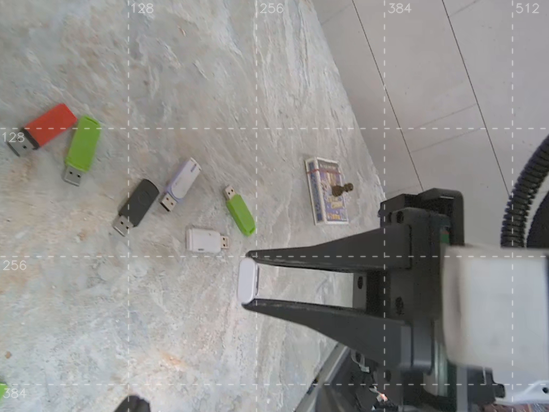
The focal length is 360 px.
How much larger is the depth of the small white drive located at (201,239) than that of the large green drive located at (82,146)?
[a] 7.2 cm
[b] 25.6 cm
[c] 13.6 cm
[a]
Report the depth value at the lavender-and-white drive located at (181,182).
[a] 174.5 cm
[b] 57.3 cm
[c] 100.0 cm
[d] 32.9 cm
[d]
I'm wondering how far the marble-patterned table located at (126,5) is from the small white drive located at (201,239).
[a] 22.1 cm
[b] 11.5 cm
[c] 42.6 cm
[a]
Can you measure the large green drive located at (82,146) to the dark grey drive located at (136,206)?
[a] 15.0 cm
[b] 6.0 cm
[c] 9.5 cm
[b]
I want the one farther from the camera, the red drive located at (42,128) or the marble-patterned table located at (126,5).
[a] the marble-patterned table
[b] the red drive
[a]
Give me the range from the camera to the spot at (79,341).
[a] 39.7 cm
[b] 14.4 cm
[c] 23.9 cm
[c]
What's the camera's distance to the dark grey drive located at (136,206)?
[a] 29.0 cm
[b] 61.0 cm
[a]
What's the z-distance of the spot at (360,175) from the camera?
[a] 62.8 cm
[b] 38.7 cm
[a]
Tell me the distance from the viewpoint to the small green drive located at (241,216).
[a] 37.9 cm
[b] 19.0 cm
[a]
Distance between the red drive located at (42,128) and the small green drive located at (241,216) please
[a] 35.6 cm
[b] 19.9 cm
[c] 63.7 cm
[b]
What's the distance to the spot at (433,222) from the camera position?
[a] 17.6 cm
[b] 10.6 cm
[a]
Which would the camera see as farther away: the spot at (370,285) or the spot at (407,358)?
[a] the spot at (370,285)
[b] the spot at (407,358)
[a]
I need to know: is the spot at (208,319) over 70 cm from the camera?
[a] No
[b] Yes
[a]
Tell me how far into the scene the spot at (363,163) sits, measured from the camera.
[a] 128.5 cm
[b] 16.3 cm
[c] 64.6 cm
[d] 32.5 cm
[c]
